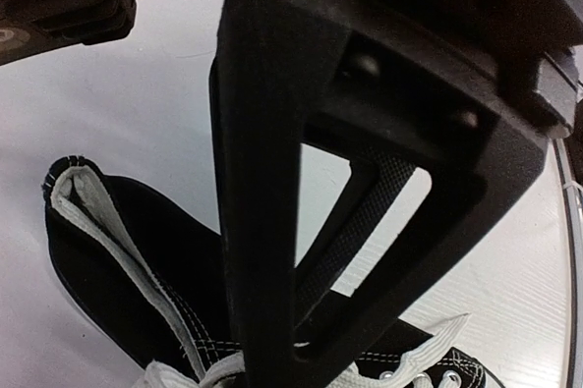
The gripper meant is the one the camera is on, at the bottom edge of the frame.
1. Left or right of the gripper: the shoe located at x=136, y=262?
Should be left.
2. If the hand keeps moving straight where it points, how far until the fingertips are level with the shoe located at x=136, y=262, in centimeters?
2.8 centimeters.
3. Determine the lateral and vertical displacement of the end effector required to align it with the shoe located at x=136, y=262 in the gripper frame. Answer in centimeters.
The gripper should go 4.6 centimeters left and 2.1 centimeters up.
